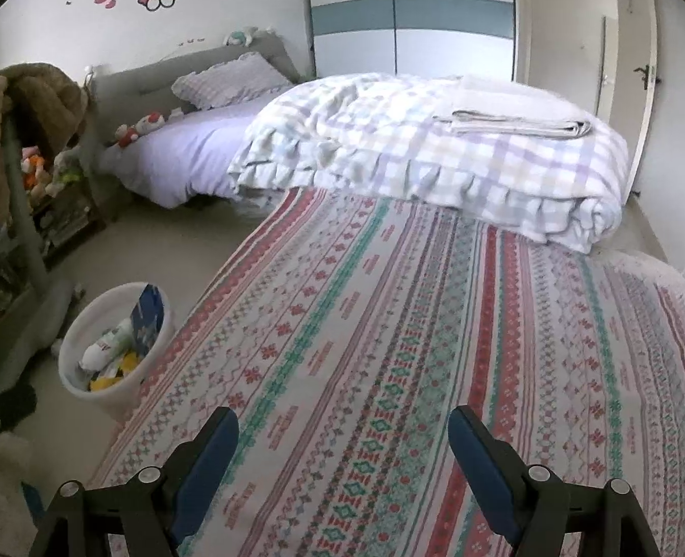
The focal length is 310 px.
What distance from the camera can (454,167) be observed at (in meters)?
0.37

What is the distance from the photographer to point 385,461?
0.620ft

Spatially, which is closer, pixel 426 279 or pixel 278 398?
pixel 278 398

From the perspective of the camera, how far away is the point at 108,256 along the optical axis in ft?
3.49

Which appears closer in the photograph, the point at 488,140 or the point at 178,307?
the point at 488,140

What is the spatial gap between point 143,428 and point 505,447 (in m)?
0.27

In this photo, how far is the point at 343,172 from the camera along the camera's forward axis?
43.0 cm

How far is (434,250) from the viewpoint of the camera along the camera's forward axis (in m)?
0.38

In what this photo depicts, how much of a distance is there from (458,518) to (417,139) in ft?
1.41

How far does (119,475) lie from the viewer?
0.17 metres

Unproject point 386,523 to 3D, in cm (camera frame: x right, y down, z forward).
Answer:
(2.8, 15.3, 15.4)

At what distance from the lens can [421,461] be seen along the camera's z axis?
0.19 m

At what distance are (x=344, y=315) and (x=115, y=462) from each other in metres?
0.26

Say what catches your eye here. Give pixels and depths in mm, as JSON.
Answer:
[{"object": "folded checked quilt", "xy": [445, 157], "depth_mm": 378}, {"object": "patterned bedspread", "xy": [419, 351], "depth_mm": 262}]

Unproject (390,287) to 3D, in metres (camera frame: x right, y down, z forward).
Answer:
(0.051, 0.009, 0.327)

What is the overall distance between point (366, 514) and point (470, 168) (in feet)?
1.26

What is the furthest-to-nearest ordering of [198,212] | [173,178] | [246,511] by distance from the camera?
[198,212], [173,178], [246,511]

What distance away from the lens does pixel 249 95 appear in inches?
57.98
